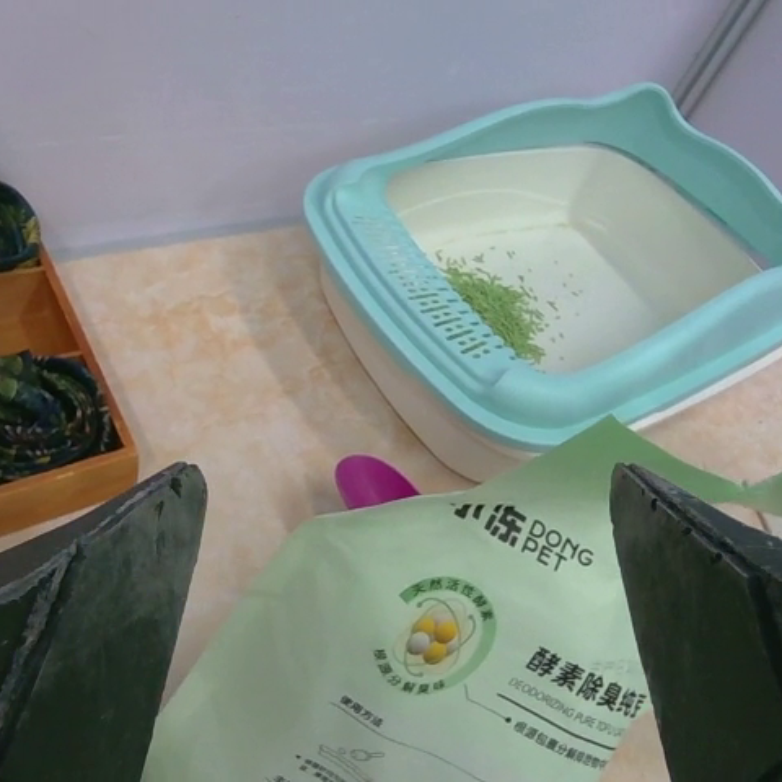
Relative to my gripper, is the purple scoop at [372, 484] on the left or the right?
left
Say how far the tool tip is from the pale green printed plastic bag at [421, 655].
about 5.5 in
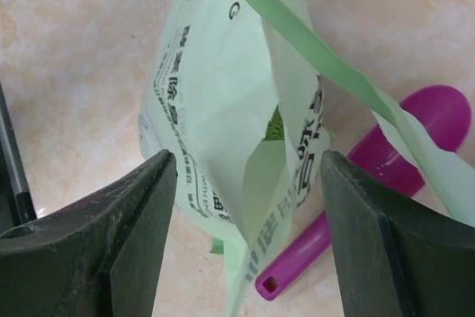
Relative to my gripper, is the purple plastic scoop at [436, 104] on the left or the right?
right
